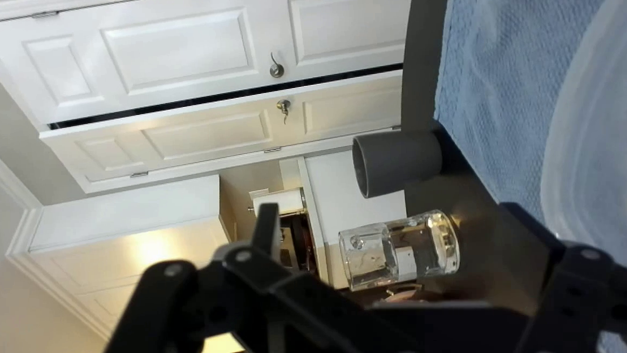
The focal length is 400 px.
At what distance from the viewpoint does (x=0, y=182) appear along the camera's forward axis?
2153mm

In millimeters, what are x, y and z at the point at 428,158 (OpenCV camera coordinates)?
(153, -24, 530)

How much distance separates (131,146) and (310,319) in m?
2.19

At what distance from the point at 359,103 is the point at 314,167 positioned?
480 millimetres

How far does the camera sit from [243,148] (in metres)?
2.25

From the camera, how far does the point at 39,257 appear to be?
7.004 ft

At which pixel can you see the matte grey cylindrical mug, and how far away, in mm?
(398, 163), 519 mm

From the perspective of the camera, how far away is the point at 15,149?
81.79 inches

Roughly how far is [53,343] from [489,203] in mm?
2851

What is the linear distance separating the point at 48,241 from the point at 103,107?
848 millimetres

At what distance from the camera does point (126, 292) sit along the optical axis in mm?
2501

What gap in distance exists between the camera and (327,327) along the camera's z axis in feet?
0.26

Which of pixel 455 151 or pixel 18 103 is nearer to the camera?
pixel 455 151

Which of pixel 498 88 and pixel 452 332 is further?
pixel 498 88

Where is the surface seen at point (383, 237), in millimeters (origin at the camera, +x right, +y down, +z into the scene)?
(106, 92, 593)

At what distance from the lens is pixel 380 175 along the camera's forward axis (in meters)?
0.51

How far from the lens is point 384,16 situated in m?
1.81

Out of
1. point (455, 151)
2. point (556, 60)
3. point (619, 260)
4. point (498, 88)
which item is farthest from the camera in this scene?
point (455, 151)
